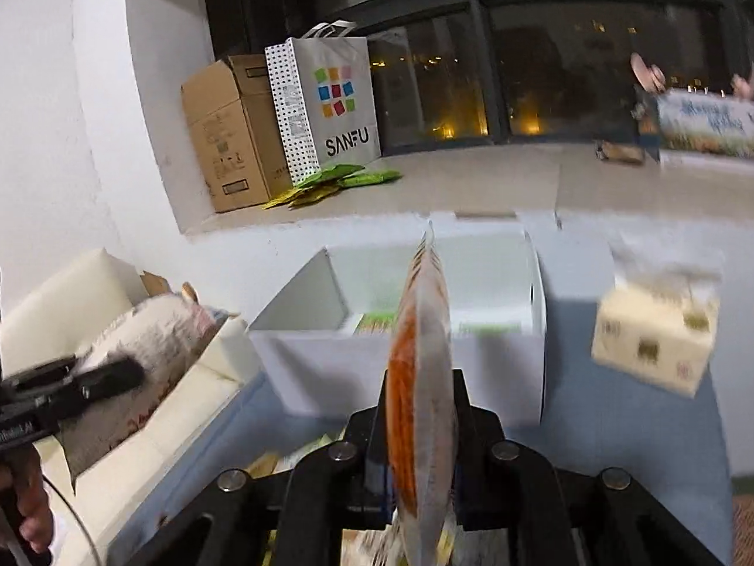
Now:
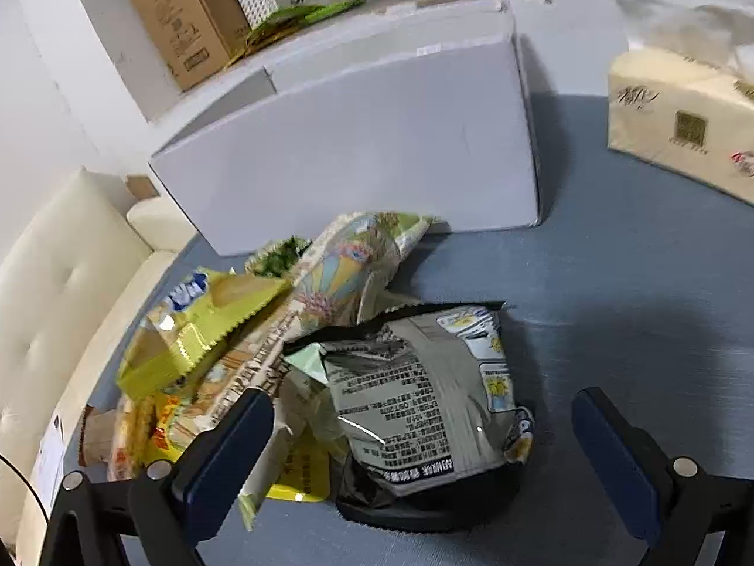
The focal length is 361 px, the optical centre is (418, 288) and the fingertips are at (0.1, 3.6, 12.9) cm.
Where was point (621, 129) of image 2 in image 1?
[602, 350]
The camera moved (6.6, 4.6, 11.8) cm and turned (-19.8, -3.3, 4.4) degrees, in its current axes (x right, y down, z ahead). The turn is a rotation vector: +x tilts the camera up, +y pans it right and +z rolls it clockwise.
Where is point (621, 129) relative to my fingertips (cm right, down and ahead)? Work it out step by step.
Same point in image 1: (602, 350)
Lens distortion: too large to triangulate
Estimated depth: about 21.8 cm
Right of the camera: about 15.1 cm
Down from the camera: about -11.8 cm
Offset = (right, down, depth) - fingertips = (15.1, -11.8, 21.8) - (0.1, 3.6, 12.9) = (15.0, -15.4, 8.9) cm
Is that point where the fingertips would close? no
